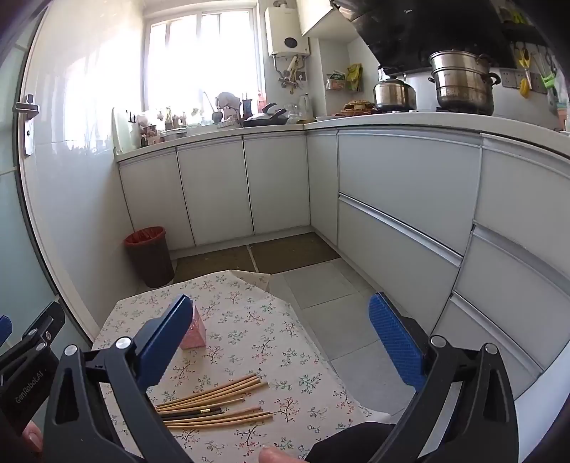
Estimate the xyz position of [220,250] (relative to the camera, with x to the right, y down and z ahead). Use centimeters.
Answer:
(-41.7, 10.2, 146.9)

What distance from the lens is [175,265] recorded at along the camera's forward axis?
4.329 ft

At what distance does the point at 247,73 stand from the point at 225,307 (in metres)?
1.906

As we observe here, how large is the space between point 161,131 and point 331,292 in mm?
1713

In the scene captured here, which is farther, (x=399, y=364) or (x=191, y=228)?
(x=191, y=228)

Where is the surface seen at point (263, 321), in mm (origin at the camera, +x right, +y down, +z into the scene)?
(-45, 225, 543)

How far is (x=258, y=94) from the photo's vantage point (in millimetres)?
1622

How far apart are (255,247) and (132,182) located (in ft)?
3.034

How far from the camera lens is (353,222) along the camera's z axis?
3.280 feet

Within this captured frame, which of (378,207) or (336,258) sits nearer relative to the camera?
(378,207)

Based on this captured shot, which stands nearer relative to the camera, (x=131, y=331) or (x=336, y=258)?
(x=131, y=331)

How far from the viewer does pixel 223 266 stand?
1.293m

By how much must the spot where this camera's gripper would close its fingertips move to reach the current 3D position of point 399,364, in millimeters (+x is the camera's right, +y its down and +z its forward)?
(50, 19, -57)

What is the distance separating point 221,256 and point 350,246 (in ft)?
2.638

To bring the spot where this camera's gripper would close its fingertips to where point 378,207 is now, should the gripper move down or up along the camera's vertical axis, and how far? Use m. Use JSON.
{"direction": "up", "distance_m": 0.146}

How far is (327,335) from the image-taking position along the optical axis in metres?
0.780

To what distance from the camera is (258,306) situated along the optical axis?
0.601 m

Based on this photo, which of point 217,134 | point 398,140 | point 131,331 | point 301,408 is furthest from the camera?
point 217,134

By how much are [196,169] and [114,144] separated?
0.576 metres

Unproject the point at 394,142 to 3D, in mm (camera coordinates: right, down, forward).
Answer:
(381, -312, 619)

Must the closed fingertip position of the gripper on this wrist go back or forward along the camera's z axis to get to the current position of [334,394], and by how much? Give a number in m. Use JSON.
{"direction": "forward", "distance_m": 0.206}

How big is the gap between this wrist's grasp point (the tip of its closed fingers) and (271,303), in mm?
506

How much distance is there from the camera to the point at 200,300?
0.626 meters

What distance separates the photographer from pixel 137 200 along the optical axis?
1141 millimetres

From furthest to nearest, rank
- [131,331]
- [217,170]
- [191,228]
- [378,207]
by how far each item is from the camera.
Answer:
[191,228] → [217,170] → [378,207] → [131,331]

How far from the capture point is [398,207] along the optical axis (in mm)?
687

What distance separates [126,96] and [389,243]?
6.127 feet
